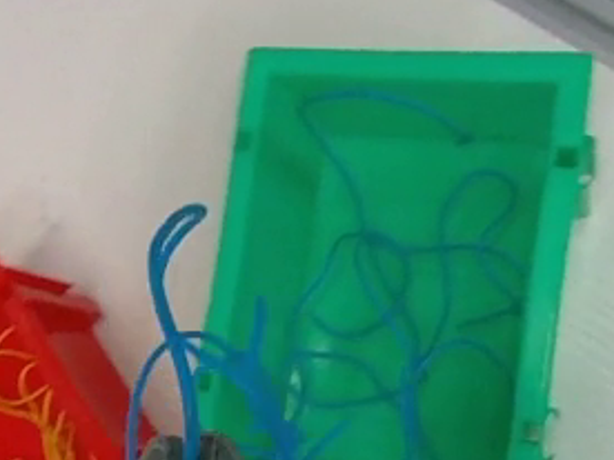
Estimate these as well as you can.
> How far does the camera sit from pixel (90, 25) in inches? No need to be exact. Return JSON.
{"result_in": 19}
> What's the z-distance of pixel (550, 287) from the camera in inches? No need to be exact. Return JSON.
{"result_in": 12}
> Check whether the distance from the camera to pixel (352, 354) is below 7 inches. Return JSON.
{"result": false}
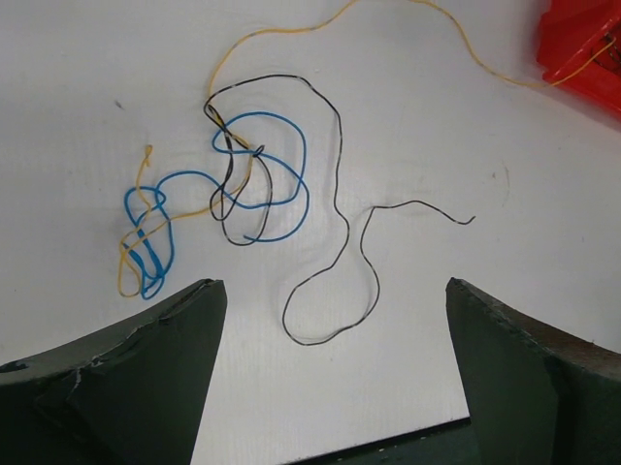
> How far does the camera sit from pixel (287, 182) in inches? No need to be exact. Return JSON.
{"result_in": 12}
> What's the z-distance of pixel (272, 195) from the camera in inches? No need to be exact. Return JSON.
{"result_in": 12}
> Check whether the distance from the camera to pixel (65, 96) is below 5 inches. Return JSON.
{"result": false}
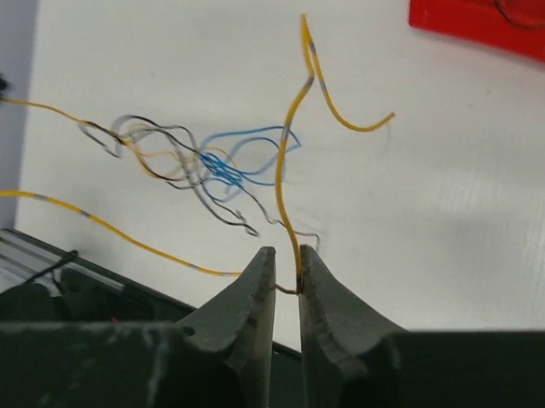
> How far does the camera sit from pixel (408, 165) in inches? No need to be exact. Return JSON.
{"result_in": 14}
> What's the z-distance of pixel (144, 64) from the camera in inches? No need to be exact. Return JSON.
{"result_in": 21}
> Check whether the distance from the camera to pixel (209, 81) is below 10 inches. Return JSON.
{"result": false}
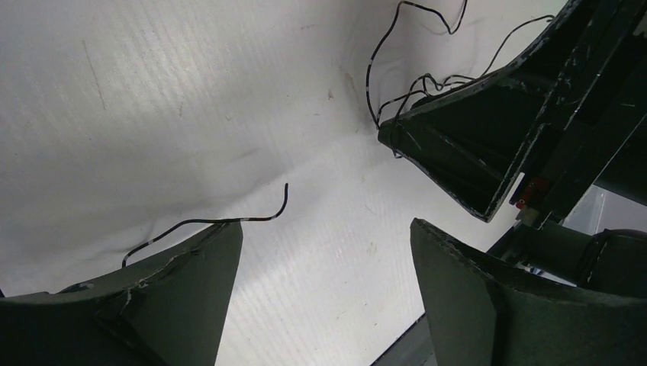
> How far does the camera sit from pixel (77, 178) in inches? No need to be exact. Return JSON.
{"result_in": 5}
> What's the z-distance of pixel (72, 301) from the camera in inches? No need to be exact. Return JSON.
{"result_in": 2}
> Check whether the distance from the camera to pixel (523, 122) is below 3 inches. Return JSON.
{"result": false}
